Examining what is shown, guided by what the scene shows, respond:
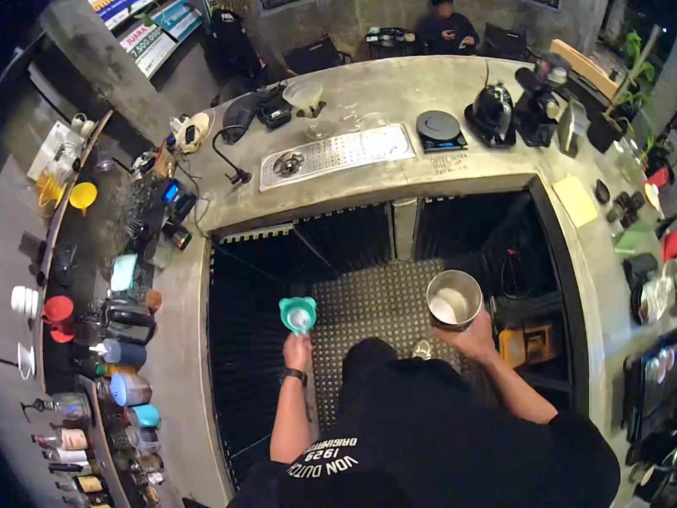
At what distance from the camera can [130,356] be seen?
0.71 metres

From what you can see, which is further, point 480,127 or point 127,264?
point 127,264

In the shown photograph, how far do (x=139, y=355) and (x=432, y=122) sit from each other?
52.97 inches

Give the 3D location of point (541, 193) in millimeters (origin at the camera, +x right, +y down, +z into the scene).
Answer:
(658, -207, 644)

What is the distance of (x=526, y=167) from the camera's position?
639 mm

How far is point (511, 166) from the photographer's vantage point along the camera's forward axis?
65.5cm

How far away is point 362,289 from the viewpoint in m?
1.54

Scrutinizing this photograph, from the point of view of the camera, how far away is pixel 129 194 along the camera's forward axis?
931 mm

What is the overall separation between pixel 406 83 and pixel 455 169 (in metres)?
0.48

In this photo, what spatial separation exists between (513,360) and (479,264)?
0.60 meters

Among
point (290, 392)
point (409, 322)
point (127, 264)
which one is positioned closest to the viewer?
point (290, 392)

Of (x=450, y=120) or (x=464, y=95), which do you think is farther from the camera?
(x=464, y=95)

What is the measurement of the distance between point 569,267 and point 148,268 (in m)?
1.53

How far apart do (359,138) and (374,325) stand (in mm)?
1015

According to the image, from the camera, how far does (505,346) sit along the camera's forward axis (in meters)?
1.02

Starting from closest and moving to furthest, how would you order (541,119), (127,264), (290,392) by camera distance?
1. (290,392)
2. (541,119)
3. (127,264)

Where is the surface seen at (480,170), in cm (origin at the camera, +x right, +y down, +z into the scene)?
(42.7, -25.9, 68.0)

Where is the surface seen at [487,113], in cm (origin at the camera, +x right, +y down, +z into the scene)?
(47.0, -45.9, 64.6)

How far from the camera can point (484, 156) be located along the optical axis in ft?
2.27

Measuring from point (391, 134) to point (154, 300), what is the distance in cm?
102.0

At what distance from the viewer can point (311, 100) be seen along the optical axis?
705 mm

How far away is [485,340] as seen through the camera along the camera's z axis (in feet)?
1.25
